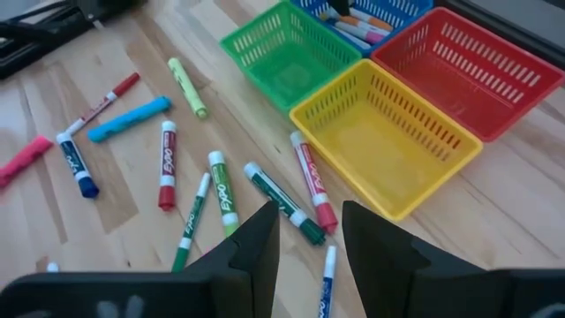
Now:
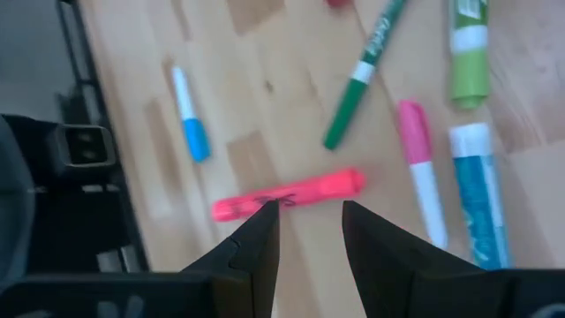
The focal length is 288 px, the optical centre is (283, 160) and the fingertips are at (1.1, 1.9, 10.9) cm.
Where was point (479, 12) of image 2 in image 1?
[229, 207]
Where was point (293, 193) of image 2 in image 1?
out of view
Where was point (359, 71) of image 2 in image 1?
[183, 243]
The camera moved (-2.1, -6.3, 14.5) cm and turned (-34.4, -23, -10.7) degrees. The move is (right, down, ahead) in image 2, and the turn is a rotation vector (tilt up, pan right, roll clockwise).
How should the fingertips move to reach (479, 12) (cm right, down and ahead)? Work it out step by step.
Same point in image 1: (229, 207)
Lens distortion: small
With the camera's turn undone = (229, 207) rotated by (34.4, 23, 10.7) degrees = (359, 23)
Parallax in x = 359 − 479 = -120 px
Pixels from centre = 359 − 283 = 76 px
Depth = (focal length × move right − pixels from centre × move ahead) / parallax = (288 × (-2.1) − 76 × 14.5) / (-120) = (-604.8 − 1102) / (-120) = -1706.8 / (-120) = 14.2 cm
Right of the camera ≈ 9.8 cm
Down from the camera ≈ -7.4 cm
From the fingertips = (right, down, depth) − fingertips = (9.8, -7.4, 14.2) − (1.1, 1.9, 10.9) = (8.7, -9.3, 3.3) cm
If I closed now, would that point be between the fingertips? no
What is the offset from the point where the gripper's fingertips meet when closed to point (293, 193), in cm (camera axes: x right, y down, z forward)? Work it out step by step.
Same point in image 1: out of view, so can't triangulate
Estimated depth ≈ 19.5 cm
Right of the camera = (x − centre x) × depth / focal length = (293 − 283) × 19.5 / 288 = 0.7 cm
Down from the camera = (y − centre y) × depth / focal length = (193 − 160) × 19.5 / 288 = 2.2 cm
From the fingertips = (right, down, depth) − fingertips = (0.7, 2.2, 19.5) − (1.1, 1.9, 10.9) = (-0.4, 0.3, 8.6) cm
If I closed now, would that point be between the fingertips? no
